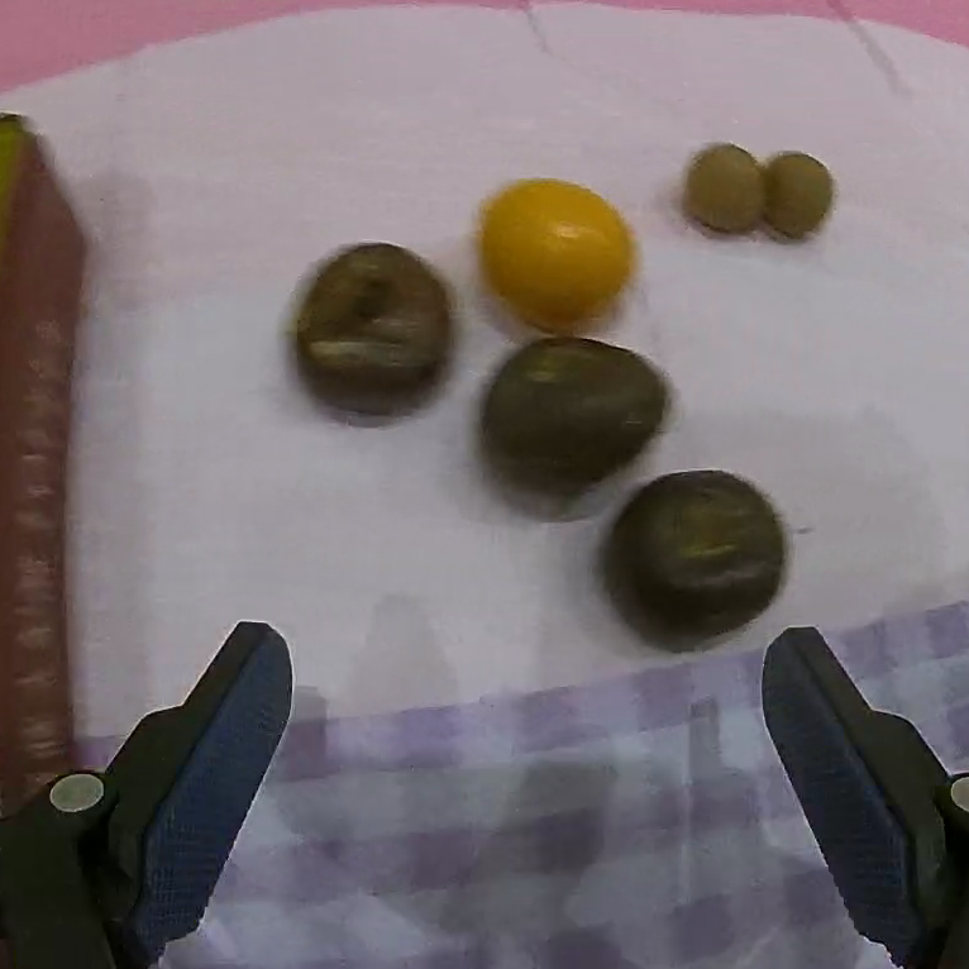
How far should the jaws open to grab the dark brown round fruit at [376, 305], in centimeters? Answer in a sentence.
The width of the dark brown round fruit at [376, 305] is 3.8 cm.
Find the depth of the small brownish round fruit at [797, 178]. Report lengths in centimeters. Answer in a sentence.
Relative to the camera, the small brownish round fruit at [797, 178] sits at a depth of 20.9 cm.
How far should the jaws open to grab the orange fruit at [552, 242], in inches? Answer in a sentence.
To grasp the orange fruit at [552, 242], the gripper must open about 1.5 in.
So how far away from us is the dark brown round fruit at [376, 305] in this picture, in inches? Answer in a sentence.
Along the camera's viewing axis, the dark brown round fruit at [376, 305] is 6.9 in out.
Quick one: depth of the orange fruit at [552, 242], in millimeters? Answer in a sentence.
The orange fruit at [552, 242] sits 177 mm from the camera.
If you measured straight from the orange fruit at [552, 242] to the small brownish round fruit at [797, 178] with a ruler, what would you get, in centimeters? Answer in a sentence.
The orange fruit at [552, 242] and the small brownish round fruit at [797, 178] are 8.5 cm apart.
